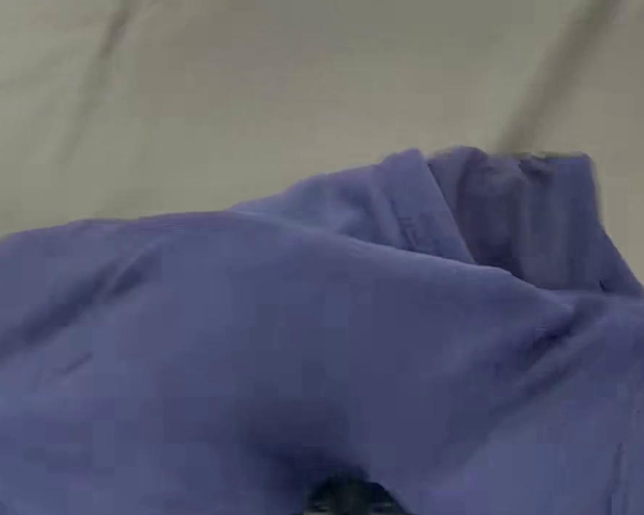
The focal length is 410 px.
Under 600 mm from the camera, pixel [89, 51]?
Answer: Yes.
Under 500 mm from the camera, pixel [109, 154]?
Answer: Yes.
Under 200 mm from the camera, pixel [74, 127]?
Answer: No.
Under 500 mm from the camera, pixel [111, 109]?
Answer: Yes.
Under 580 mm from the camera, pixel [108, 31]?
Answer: Yes.
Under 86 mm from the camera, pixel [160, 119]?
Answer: No.
